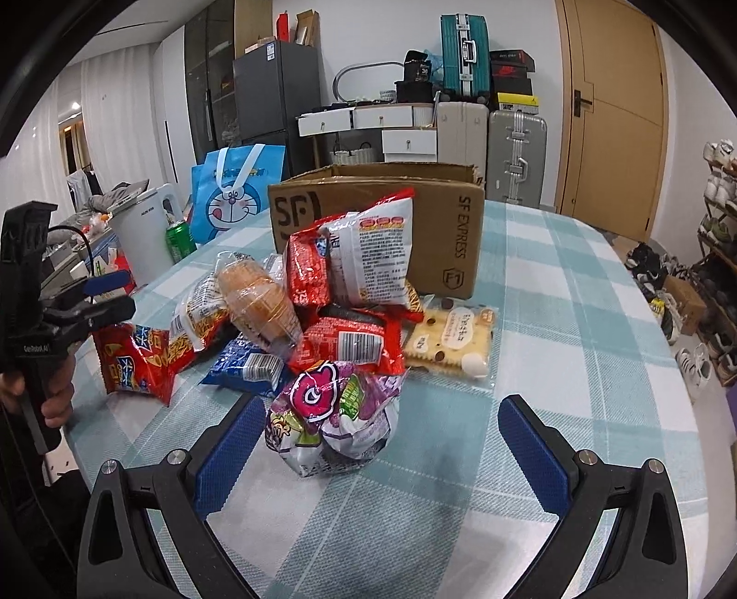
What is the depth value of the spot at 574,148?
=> 1648 millimeters
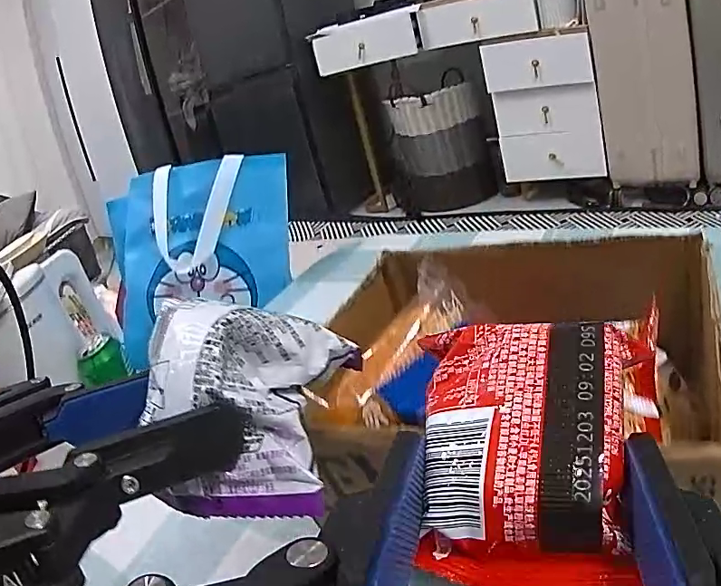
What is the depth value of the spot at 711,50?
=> 1464 millimeters
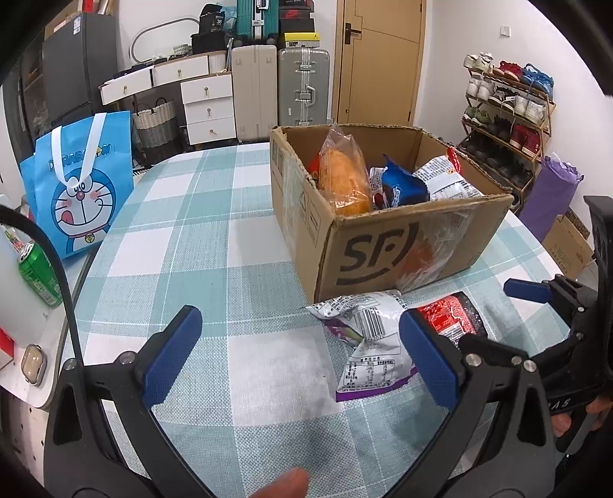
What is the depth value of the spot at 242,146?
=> 575 millimeters
